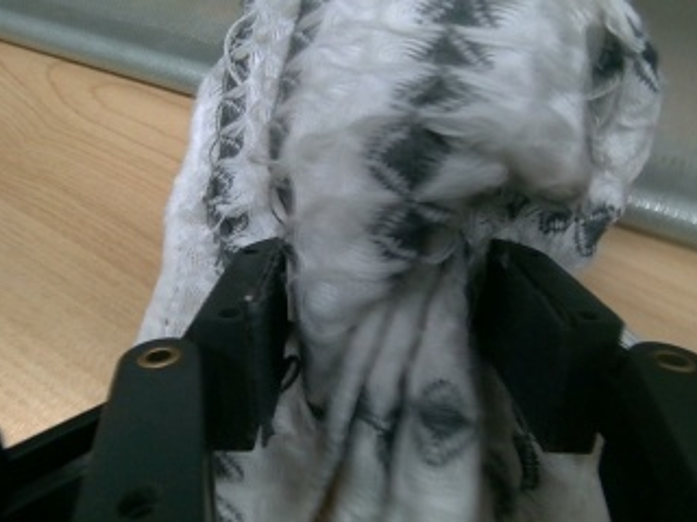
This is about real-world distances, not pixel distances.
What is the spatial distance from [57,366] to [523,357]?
0.105 metres

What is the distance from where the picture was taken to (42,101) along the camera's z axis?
0.155 m

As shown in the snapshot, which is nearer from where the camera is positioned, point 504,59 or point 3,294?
point 504,59

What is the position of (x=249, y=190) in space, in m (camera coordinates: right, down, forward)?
(-0.021, -0.015, 0.102)

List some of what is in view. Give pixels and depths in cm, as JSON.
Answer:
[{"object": "bunched cloth", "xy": [432, 140], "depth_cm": 7.1}]

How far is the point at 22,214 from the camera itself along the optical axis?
13.4 cm

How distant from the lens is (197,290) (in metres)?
0.100

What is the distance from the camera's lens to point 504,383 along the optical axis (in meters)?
0.084

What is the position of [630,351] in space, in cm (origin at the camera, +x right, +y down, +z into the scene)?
(4.0, 1.3, 6.6)

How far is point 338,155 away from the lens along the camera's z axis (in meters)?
0.075

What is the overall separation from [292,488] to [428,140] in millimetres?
63

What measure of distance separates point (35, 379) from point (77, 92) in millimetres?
97

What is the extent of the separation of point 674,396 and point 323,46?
7.2 centimetres

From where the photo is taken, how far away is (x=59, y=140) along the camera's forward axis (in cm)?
14.7

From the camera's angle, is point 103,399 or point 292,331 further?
point 103,399

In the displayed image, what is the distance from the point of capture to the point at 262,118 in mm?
102

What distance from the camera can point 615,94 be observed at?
9.0 cm

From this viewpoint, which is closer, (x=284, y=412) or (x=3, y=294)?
(x=284, y=412)
